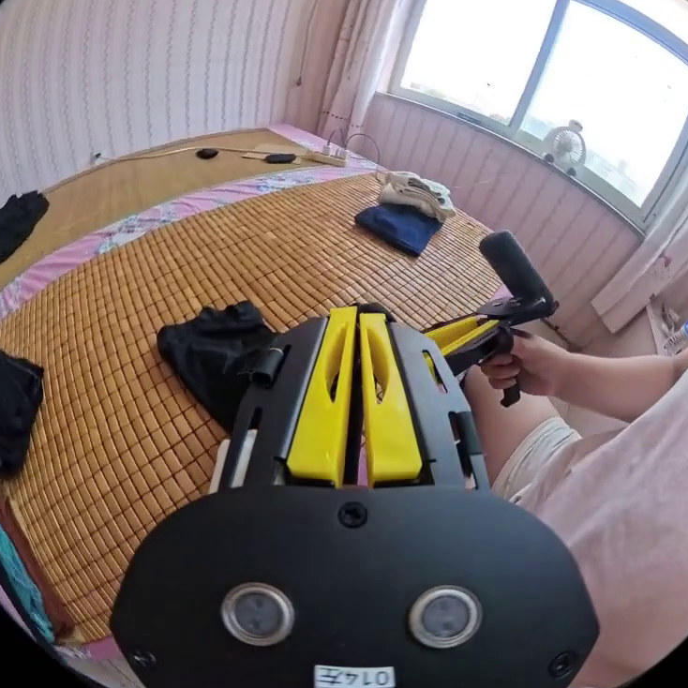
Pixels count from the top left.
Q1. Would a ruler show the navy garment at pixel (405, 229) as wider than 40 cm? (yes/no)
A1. no

